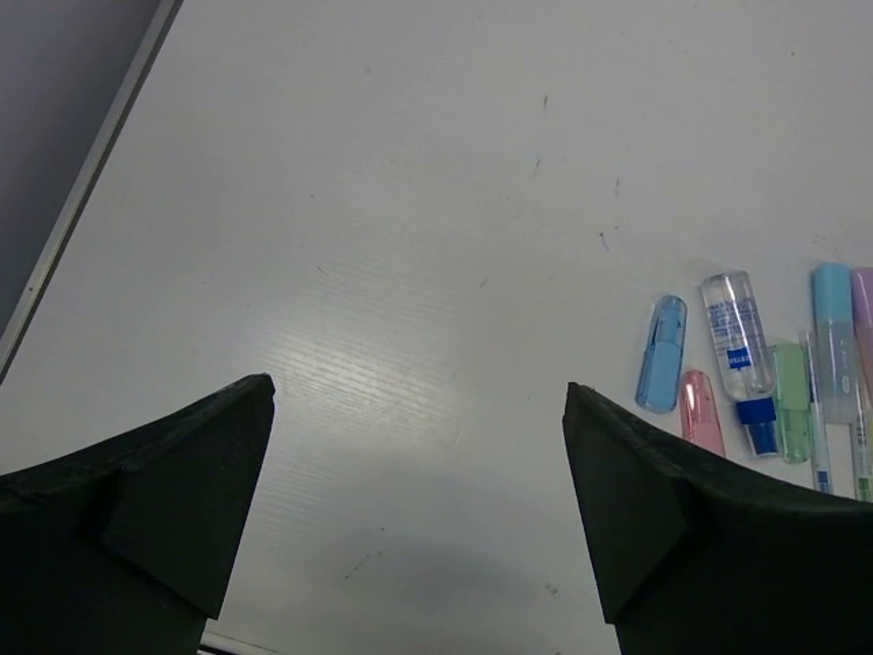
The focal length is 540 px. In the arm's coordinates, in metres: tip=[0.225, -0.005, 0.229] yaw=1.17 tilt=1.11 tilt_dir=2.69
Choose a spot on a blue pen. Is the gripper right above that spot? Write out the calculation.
Blue pen: at (662, 362)
Where the gripper would land: (397, 430)
Gap right in the picture ~ 0.183 m
Gap up in the picture ~ 0.048 m
Picture right, in the arm's axes = (cos(yaw), sin(yaw)) = (cos(1.17), sin(1.17)) = (0.390, 0.921)
Picture up, in the arm's axes = (-sin(yaw), cos(yaw)) = (-0.921, 0.390)
Move = gap right * picture right + gap up * picture up = 0.183 * (0.390, 0.921) + 0.048 * (-0.921, 0.390) = (0.027, 0.187) m
Target = tip + move = (0.225, -0.005) + (0.027, 0.187) = (0.252, 0.182) m
Distance to move = sqrt(0.027**2 + 0.187**2) = 0.189 m
Lined up (within 0.02 m)? 0.189 >= 0.02, so no
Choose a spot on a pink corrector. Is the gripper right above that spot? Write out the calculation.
Pink corrector: at (701, 429)
Where the gripper would land: (397, 430)
Gap right in the picture ~ 0.208 m
Gap up in the picture ~ 0.002 m
Picture right, in the arm's axes = (cos(yaw), sin(yaw)) = (cos(1.17), sin(1.17)) = (0.390, 0.921)
Picture up, in the arm's axes = (-sin(yaw), cos(yaw)) = (-0.921, 0.390)
Move = gap right * picture right + gap up * picture up = 0.208 * (0.390, 0.921) + 0.002 * (-0.921, 0.390) = (0.079, 0.192) m
Target = tip + move = (0.225, -0.005) + (0.079, 0.192) = (0.304, 0.187) m
Distance to move = sqrt(0.079**2 + 0.192**2) = 0.208 m
Lined up (within 0.02 m)? 0.208 >= 0.02, so no
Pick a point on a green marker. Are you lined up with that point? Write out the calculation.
Green marker: at (789, 358)
Where the gripper would land: (397, 430)
Gap right in the picture ~ 0.279 m
Gap up in the picture ~ 0.052 m
Picture right, in the arm's axes = (cos(yaw), sin(yaw)) = (cos(1.17), sin(1.17)) = (0.390, 0.921)
Picture up, in the arm's axes = (-sin(yaw), cos(yaw)) = (-0.921, 0.390)
Move = gap right * picture right + gap up * picture up = 0.279 * (0.390, 0.921) + 0.052 * (-0.921, 0.390) = (0.061, 0.277) m
Target = tip + move = (0.225, -0.005) + (0.061, 0.277) = (0.286, 0.272) m
Distance to move = sqrt(0.061**2 + 0.277**2) = 0.284 m
Lined up (within 0.02 m)? 0.284 >= 0.02, so no
